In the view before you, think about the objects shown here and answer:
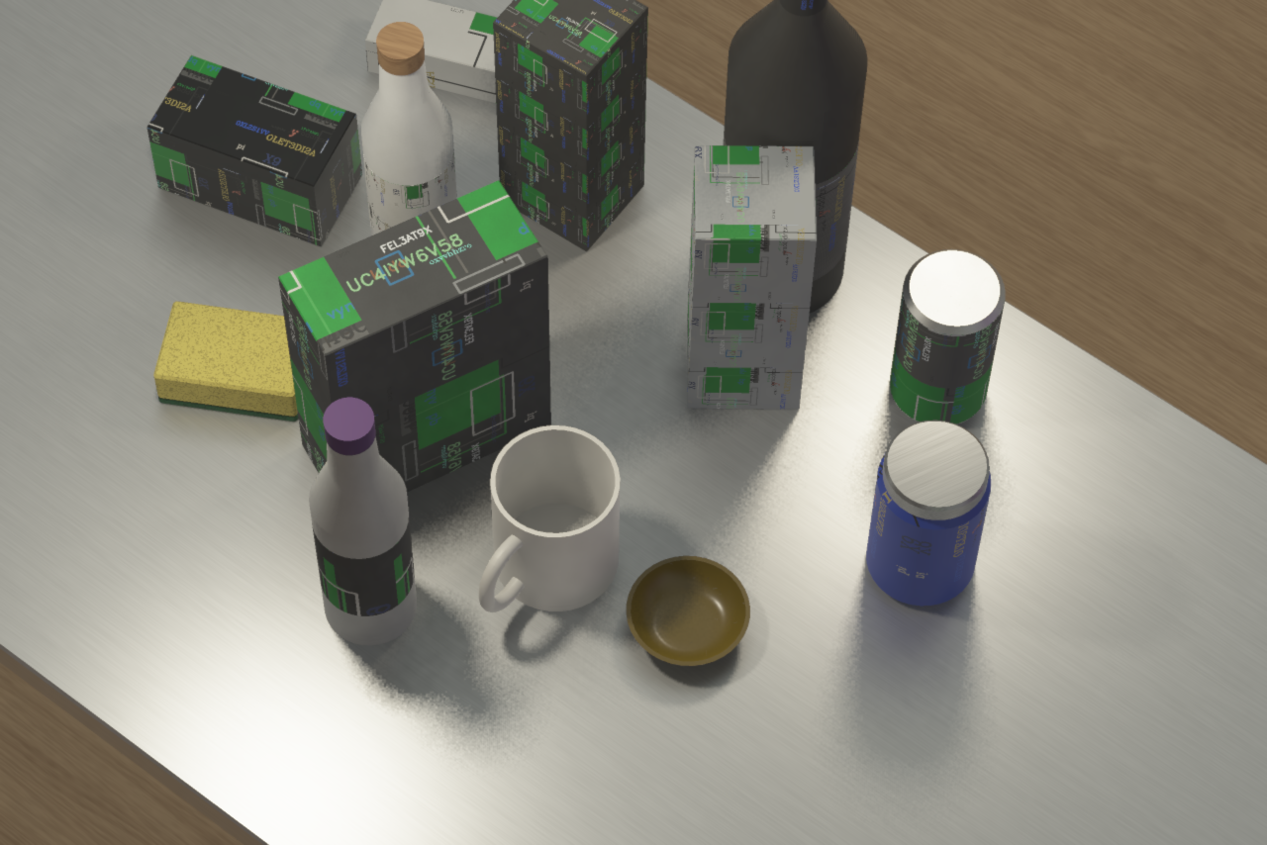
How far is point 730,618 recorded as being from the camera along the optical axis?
2.174 meters

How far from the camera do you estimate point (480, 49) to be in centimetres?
237.1

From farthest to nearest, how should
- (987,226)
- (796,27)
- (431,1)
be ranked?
(987,226) > (431,1) > (796,27)

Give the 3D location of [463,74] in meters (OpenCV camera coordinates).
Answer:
(-0.119, -0.245, 2.376)

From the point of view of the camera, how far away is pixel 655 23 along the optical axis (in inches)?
141.24

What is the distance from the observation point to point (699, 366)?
2219 mm

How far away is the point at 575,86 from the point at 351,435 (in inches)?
12.69

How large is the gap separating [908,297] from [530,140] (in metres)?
0.284

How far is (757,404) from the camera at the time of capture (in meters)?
2.259

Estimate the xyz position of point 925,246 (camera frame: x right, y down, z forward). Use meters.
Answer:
(0.297, -0.179, 3.442)

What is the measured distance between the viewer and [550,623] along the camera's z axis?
2179 mm

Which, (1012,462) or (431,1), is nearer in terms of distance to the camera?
(1012,462)

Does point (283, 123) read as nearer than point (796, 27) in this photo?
No

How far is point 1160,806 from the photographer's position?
2.117m

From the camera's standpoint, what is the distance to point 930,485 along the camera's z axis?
209.0 centimetres

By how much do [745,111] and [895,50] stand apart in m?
1.475

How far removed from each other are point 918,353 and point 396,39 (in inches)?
15.45
